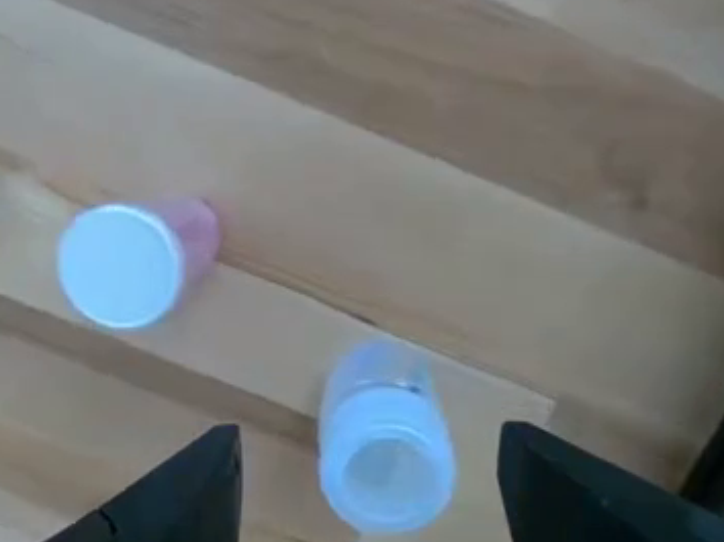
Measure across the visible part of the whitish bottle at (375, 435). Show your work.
Physical span ≈ 3.1 cm
Endpoints: (320, 435), (450, 435)
Span in pixels = 450 − 320 = 130 px
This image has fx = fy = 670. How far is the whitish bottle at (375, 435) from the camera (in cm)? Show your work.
Distance = focal length × physical span ÷ span in pixels = 670 × 3.1 ÷ 130 = 16.0 cm
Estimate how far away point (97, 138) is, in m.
0.196
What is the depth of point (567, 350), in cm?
21.0
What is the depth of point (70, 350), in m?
0.215
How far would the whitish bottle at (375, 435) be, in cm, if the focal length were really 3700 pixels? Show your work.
Distance = focal length × physical span ÷ span in pixels = 3700 × 3.1 ÷ 130 = 88.2 cm
